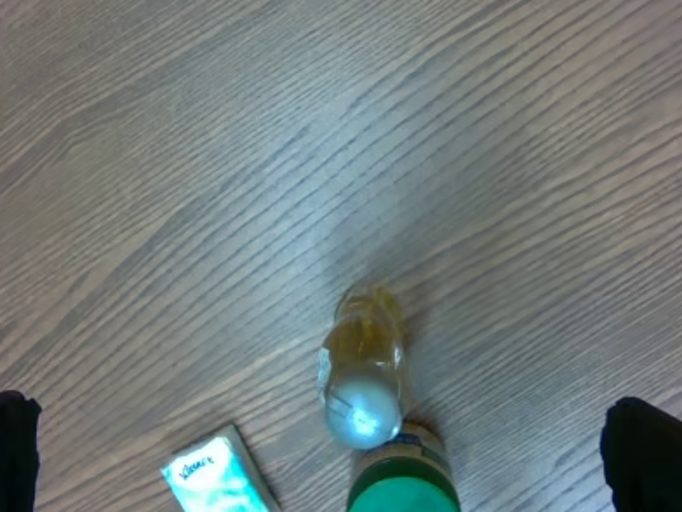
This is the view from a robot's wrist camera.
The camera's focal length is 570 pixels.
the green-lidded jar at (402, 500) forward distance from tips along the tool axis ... 14.4 centimetres.
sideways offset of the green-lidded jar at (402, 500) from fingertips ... 3.7 centimetres right.
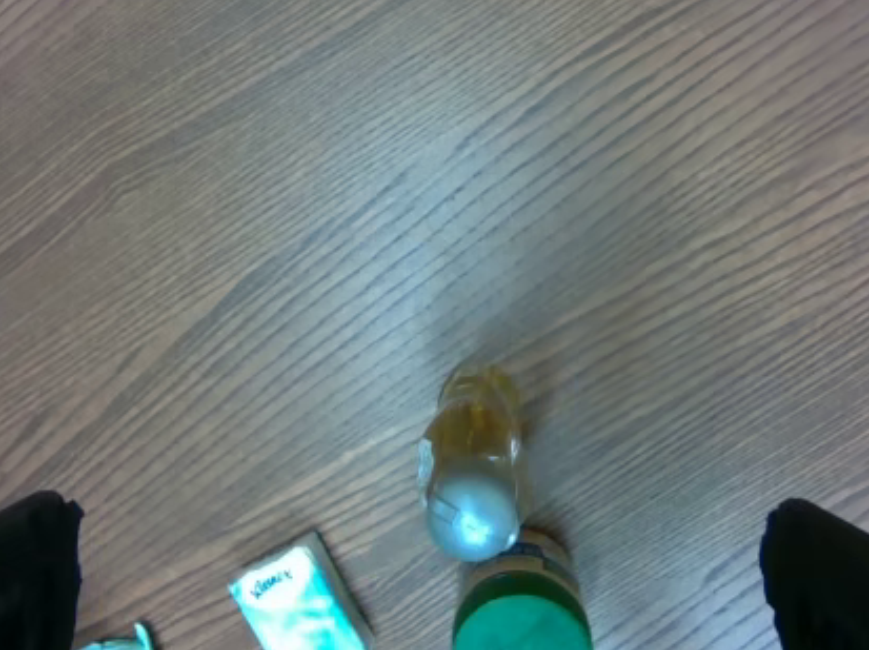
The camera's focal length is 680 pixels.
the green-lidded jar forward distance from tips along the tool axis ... 14.4 centimetres.
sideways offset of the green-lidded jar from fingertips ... 3.7 centimetres right.
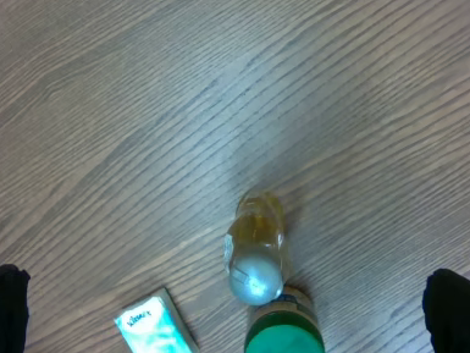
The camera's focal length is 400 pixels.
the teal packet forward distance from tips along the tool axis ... 19.8 centimetres.
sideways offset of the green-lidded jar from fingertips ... 3.6 centimetres right.
